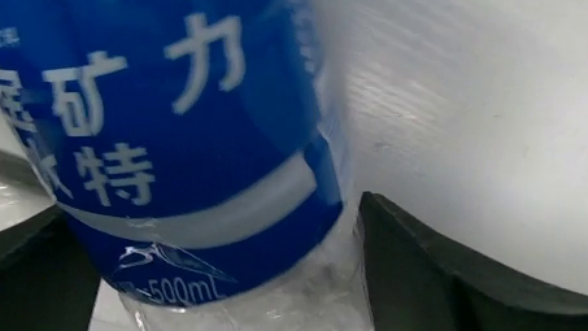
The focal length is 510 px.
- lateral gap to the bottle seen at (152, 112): left by 10 millimetres
